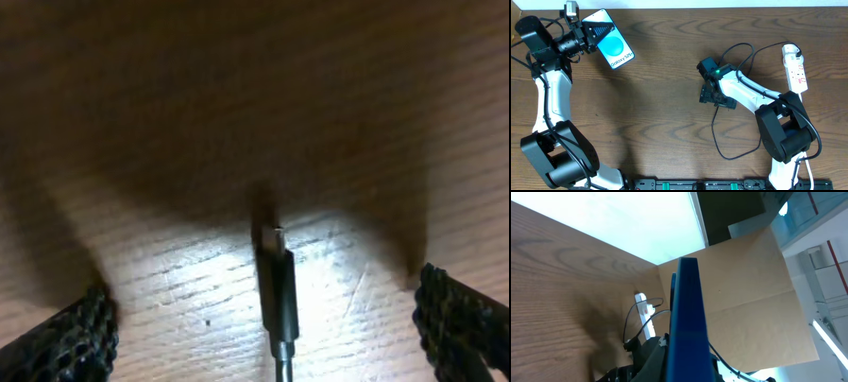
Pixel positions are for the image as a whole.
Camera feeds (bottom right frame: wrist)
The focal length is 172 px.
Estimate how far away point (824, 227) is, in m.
2.000
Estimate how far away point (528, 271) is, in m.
0.350
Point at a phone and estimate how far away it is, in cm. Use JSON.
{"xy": [687, 313], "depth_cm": 7.7}
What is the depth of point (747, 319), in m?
1.040
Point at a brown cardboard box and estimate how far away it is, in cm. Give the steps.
Location: (748, 298)
Opposite edges: (727, 240), (770, 367)
Size in pixels = √((770 - 727)² + (367 - 240)²) = 134 px
Physical size ≈ 80.3 cm
Depth = focal length × physical size / size in pixels = 172 × 80.3 / 134 = 103.1 cm
